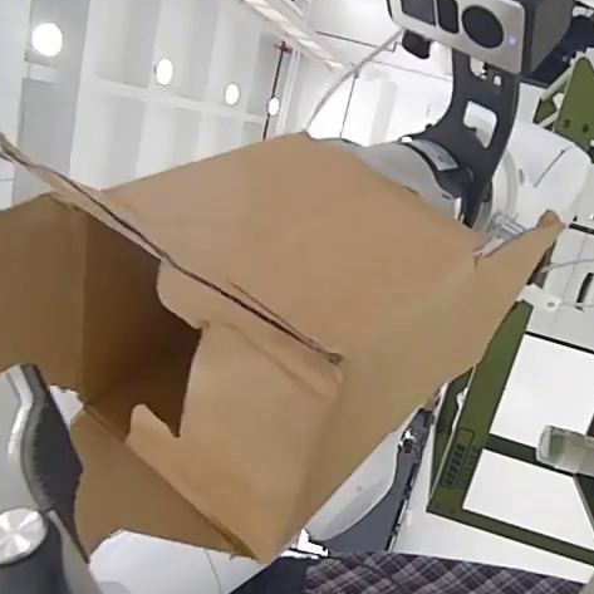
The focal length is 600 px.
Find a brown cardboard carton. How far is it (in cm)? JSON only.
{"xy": [244, 318], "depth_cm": 14.0}
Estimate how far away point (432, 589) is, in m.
0.678
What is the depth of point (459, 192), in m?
0.283
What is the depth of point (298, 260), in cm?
15.8
